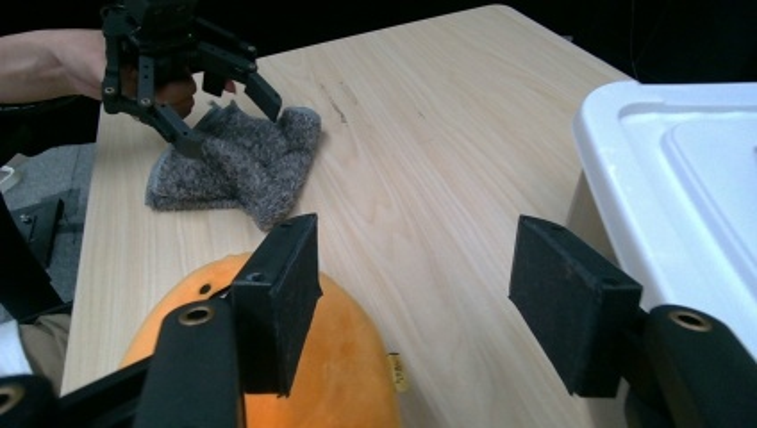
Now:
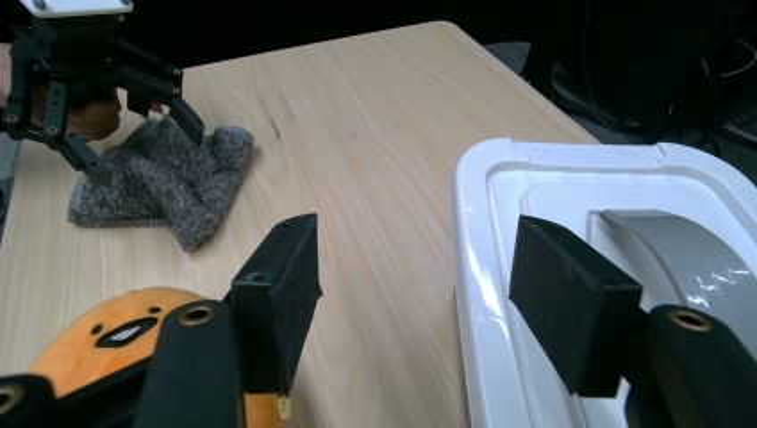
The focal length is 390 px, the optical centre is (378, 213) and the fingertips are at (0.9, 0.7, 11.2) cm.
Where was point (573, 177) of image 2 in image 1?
[718, 117]
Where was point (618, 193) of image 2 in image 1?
out of view
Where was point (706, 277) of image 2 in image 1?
out of view
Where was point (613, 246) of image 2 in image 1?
out of view
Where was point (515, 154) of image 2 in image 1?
[645, 96]
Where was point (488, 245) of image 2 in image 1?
[641, 184]
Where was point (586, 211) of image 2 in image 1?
[750, 147]
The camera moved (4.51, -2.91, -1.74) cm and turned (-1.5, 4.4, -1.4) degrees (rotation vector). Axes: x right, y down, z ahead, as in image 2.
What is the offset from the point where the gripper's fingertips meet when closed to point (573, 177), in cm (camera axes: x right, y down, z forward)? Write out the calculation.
In image 1: (718, 117)
Lens distortion: small
With the camera's turn undone = (718, 117) rotated by (1.5, -4.4, 1.4) degrees = (673, 120)
Shift in x = 673 − 573 = 100 px
Pixels from centre = 673 − 378 = 295 px
Depth = (focal length × move right − pixels from centre × move ahead) / shift = (390 × 4.51 − 295 × (-1.74)) / 100 = (1758.9 − (-513.3)) / 100 = 2272.2 / 100 = 22.7 cm
Right of the camera ≈ 11.5 cm
Down from the camera ≈ -2.1 cm
Offset = (right, down, depth) − fingertips = (11.5, -2.1, 22.7) − (0.9, 0.7, 11.2) = (10.6, -2.8, 11.5) cm
Would the fingertips close on that exact spot? no
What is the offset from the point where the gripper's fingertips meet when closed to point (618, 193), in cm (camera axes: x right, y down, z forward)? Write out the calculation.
In image 1: out of view, so can't triangulate
Depth by eye ≈ 21.6 cm
Right of the camera = (x − centre x) × depth / focal length = (618 − 378) × 21.6 / 390 = 13.3 cm
Down from the camera = (y − centre y) × depth / focal length = (193 − 213) × 21.6 / 390 = -1.1 cm
Offset = (right, down, depth) − fingertips = (13.3, -1.1, 21.6) − (0.9, 0.7, 11.2) = (12.4, -1.8, 10.4) cm
Would the fingertips close on that exact spot? no
